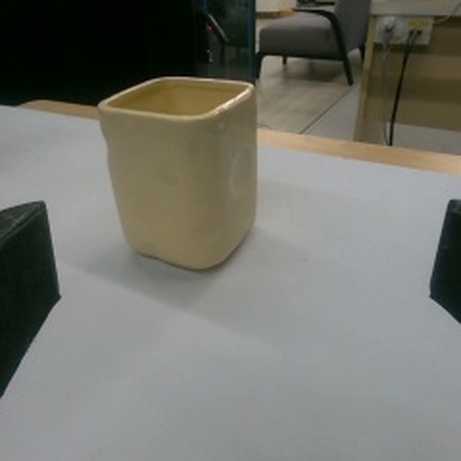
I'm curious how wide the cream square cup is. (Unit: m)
It measures about 0.098 m.

